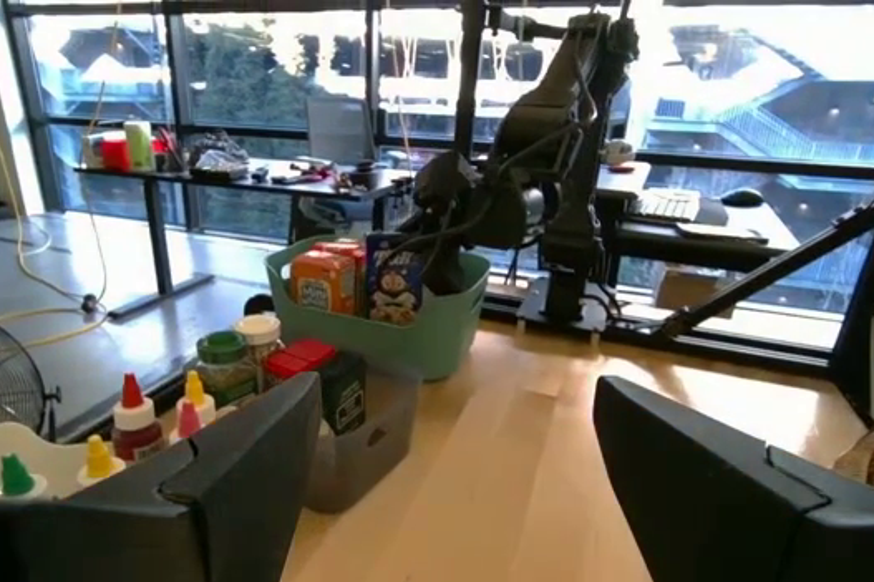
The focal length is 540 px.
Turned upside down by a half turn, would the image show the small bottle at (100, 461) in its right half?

yes

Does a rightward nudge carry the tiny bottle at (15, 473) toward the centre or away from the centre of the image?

toward the centre

